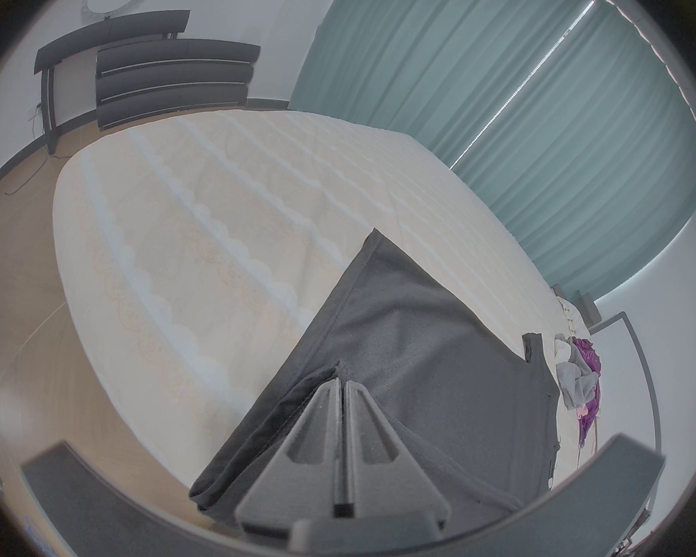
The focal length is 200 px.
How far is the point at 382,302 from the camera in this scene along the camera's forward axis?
0.197 metres

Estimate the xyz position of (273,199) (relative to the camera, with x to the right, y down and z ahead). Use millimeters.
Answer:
(-84, -89, 211)

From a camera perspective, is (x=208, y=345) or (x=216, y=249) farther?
(x=216, y=249)

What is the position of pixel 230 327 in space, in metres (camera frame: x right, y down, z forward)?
(-0.082, 0.034, 0.126)

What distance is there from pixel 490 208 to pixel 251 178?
5.256 ft

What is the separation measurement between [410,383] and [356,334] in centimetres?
6.7

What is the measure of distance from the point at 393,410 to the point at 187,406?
5.82 inches

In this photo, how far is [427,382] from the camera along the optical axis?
17.1cm

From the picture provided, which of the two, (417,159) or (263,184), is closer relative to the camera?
(263,184)

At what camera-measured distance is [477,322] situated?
10.22 inches

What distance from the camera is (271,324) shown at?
0.141 m

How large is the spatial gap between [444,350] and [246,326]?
0.649 ft

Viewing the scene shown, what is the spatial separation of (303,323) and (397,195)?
323 millimetres

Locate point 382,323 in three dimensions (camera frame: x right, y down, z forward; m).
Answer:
(0.032, 0.042, 0.184)

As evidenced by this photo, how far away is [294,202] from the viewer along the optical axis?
224mm

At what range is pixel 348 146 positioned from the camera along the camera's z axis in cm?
41.4

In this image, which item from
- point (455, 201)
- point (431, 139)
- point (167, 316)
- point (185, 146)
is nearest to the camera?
point (167, 316)

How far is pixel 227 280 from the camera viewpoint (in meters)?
0.141

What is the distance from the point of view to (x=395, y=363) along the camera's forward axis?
0.548 ft

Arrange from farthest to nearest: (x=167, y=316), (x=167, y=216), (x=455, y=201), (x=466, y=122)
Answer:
(x=466, y=122) > (x=455, y=201) > (x=167, y=216) > (x=167, y=316)

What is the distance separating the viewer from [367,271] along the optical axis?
0.685 feet

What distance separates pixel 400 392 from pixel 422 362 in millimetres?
42

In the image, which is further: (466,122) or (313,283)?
(466,122)
